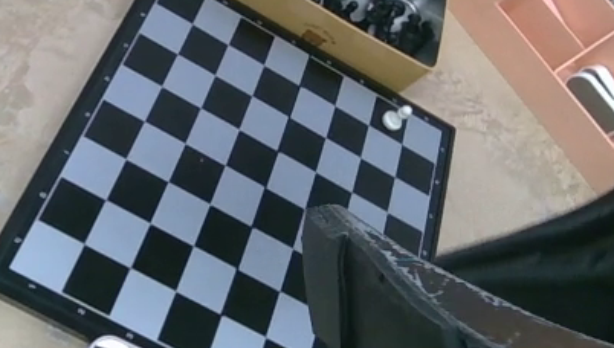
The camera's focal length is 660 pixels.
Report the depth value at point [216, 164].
17.6 in.

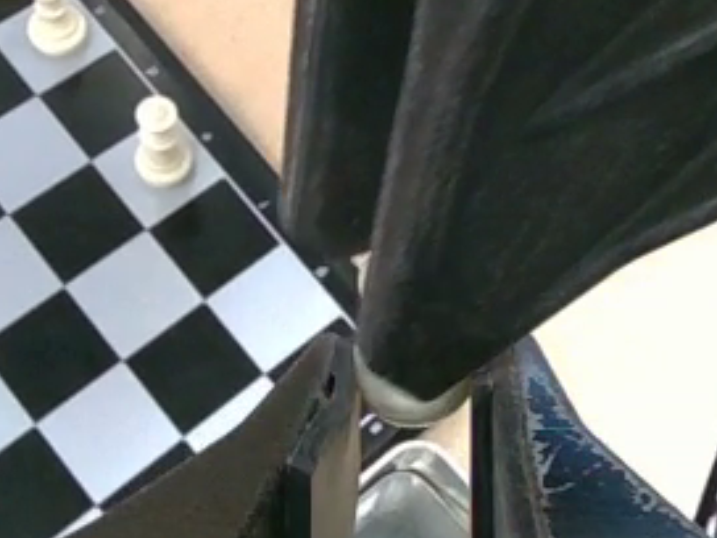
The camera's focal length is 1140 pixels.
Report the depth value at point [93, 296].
14.9 in.

